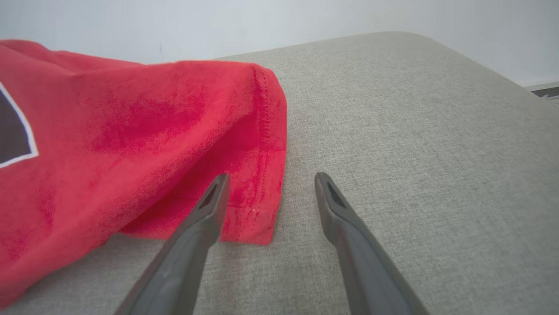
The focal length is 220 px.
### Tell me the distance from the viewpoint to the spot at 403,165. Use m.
From where the picture was taken, the spot at 403,165 is about 0.142 m away.

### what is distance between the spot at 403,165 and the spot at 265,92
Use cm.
The straight-line distance between the spot at 403,165 and the spot at 265,92 is 10.2 cm.

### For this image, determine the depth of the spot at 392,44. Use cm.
The depth of the spot at 392,44 is 28.5 cm.

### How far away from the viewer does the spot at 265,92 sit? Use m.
The range from the camera to the spot at 265,92 is 0.125 m.

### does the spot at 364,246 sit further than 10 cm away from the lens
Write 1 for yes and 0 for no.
0

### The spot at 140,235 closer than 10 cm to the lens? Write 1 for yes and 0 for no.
0

